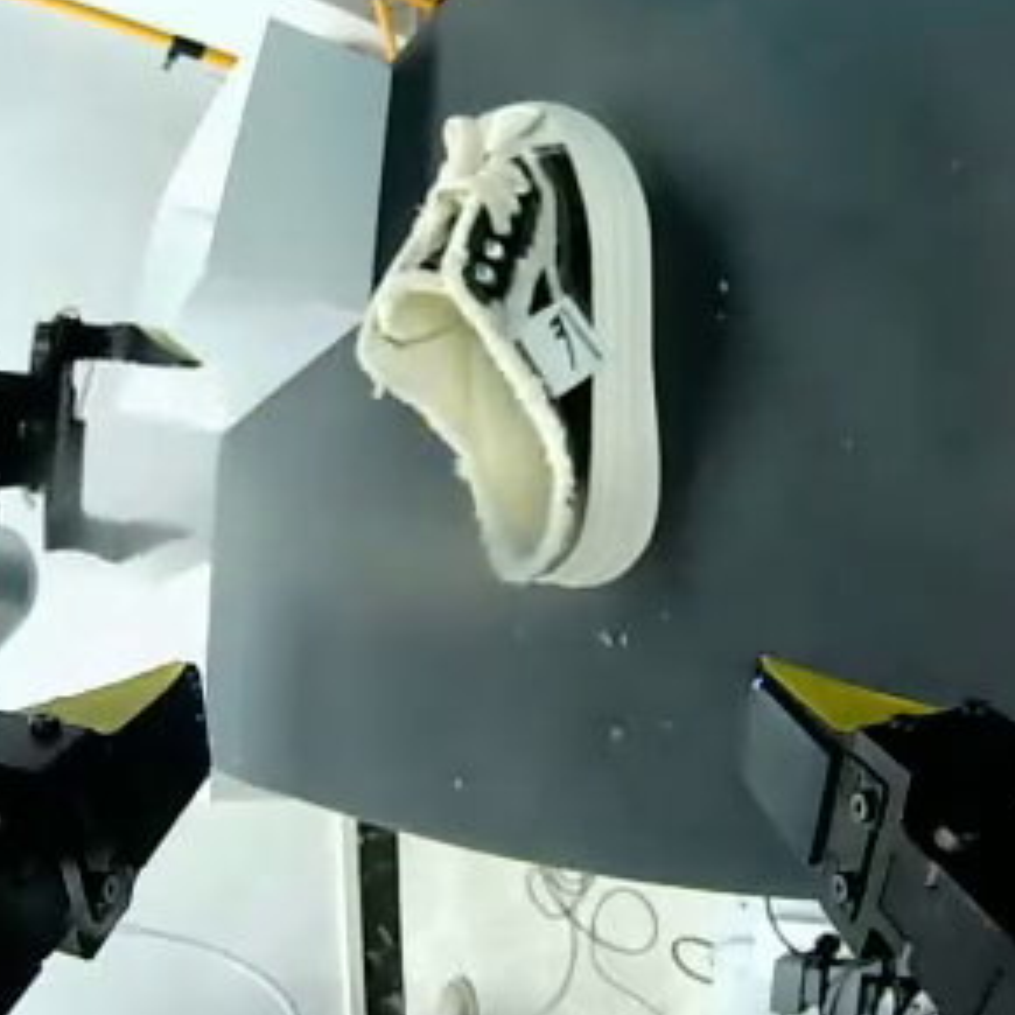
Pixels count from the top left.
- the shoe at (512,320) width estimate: 0.135 m
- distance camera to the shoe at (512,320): 0.304 m
